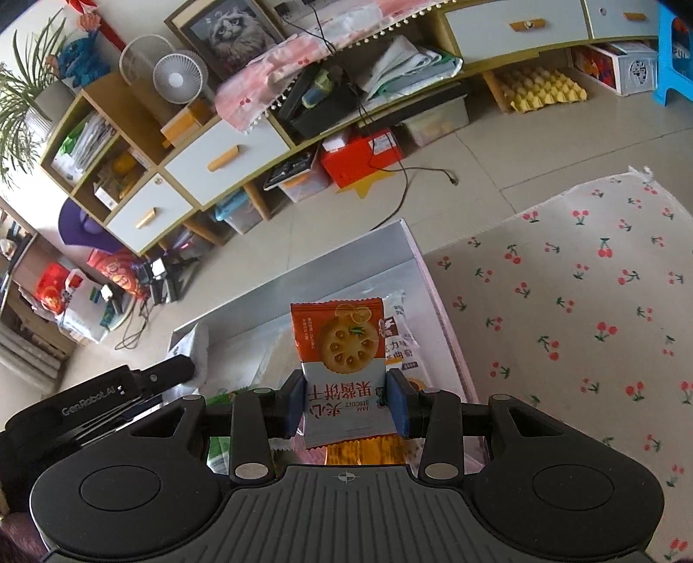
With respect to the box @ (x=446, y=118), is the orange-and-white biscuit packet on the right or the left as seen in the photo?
left
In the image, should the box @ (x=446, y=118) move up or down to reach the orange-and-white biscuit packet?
down
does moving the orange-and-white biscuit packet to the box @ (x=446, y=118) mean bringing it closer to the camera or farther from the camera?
farther
